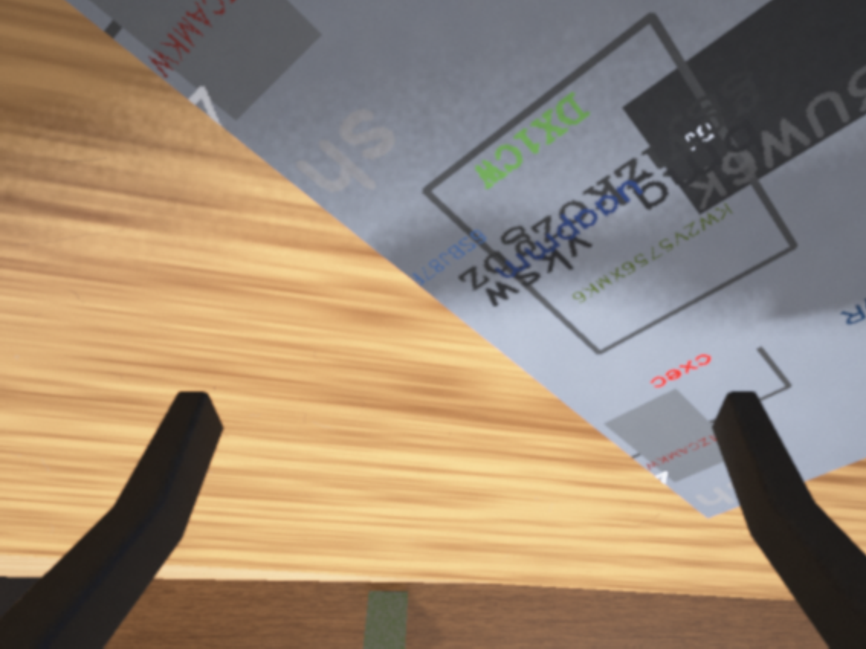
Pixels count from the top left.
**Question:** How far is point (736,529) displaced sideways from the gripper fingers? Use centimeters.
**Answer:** Just about 10.4 centimeters right.

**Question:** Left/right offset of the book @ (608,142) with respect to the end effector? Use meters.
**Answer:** About 0.024 meters right.

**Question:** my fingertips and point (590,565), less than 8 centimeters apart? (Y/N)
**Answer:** N

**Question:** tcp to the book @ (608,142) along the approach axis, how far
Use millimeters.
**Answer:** The book @ (608,142): 25 millimeters.

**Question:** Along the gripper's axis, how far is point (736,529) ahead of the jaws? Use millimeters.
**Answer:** Around 48 millimeters forward.

